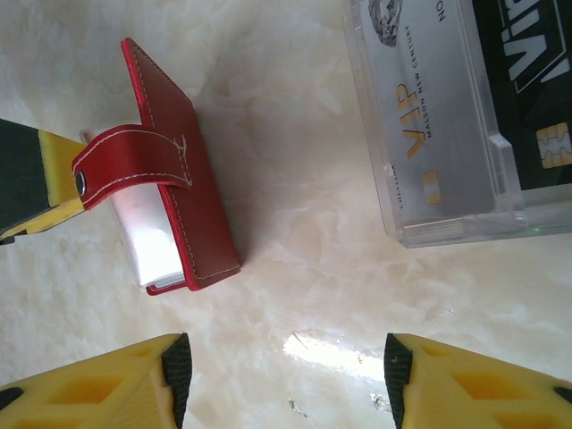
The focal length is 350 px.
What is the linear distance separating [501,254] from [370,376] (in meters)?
0.08

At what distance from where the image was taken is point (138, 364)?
0.07 meters

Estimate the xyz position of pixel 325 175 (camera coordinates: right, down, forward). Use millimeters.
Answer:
(19, -21, 173)

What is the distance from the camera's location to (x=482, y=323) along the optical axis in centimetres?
14.2

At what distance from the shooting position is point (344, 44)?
16.1 cm

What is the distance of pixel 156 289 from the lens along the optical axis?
233 mm

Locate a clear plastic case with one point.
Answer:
[429, 223]

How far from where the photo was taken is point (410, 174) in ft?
0.42

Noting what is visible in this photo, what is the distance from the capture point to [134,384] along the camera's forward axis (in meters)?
0.07

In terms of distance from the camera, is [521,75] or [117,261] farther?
[117,261]

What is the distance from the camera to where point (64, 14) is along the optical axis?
11.11 inches

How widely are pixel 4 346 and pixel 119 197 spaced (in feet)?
1.21

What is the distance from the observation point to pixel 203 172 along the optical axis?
191mm

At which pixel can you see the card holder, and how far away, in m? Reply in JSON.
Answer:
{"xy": [196, 196], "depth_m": 0.167}

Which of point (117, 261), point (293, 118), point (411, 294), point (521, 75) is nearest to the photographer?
point (521, 75)

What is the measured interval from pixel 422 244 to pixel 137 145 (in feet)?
0.37

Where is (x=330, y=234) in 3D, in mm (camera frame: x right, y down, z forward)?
(22, 8, 175)

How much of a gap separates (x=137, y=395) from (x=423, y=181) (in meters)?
0.10

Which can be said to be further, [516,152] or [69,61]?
[69,61]
